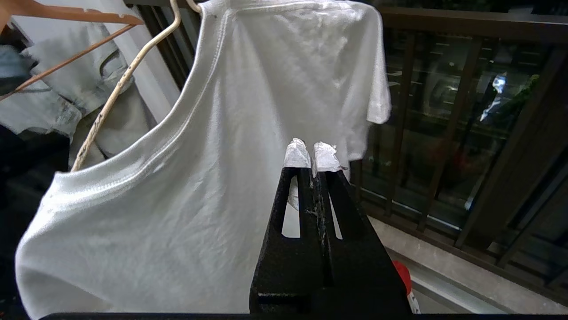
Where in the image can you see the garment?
(248,134)

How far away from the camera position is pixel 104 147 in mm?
987

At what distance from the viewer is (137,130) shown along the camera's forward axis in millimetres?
1058
